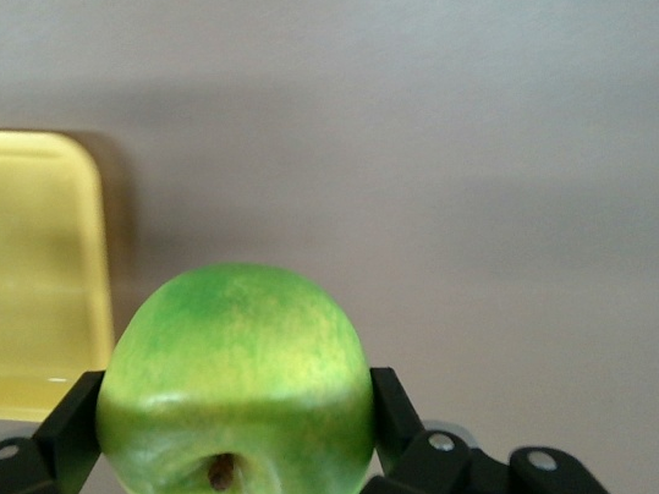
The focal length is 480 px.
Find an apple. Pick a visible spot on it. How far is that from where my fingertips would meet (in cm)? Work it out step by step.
Where the fingertips would meet: pixel (239, 380), depth ~ 16.4 cm
Apple: pixel (236, 396), depth ~ 11.2 cm
Forward = object depth - fingertip depth = 11.2 - 16.4 = -5.2 cm
Right of the fingertips ~ 0.3 cm
Down from the fingertips ~ -1.5 cm
Distance = sqrt(forward**2 + right**2 + down**2) = sqrt((-5.2)**2 + 0.3**2 + (-1.5)**2) = 5.4 cm
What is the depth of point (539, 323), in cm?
39.5
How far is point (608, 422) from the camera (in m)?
0.422
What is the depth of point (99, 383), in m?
0.142
